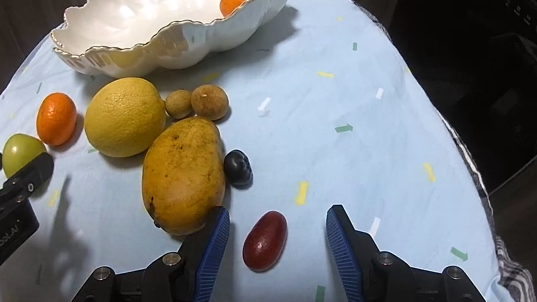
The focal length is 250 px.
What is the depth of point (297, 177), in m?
0.15
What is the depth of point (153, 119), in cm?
14.0
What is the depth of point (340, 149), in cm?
16.3
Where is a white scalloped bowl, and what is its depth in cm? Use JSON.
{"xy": [209, 47], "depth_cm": 17.5}
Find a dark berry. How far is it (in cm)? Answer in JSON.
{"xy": [238, 167], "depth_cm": 13.9}
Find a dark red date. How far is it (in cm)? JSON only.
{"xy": [264, 241], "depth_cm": 11.6}
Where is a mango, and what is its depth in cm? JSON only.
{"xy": [183, 175], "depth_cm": 11.3}
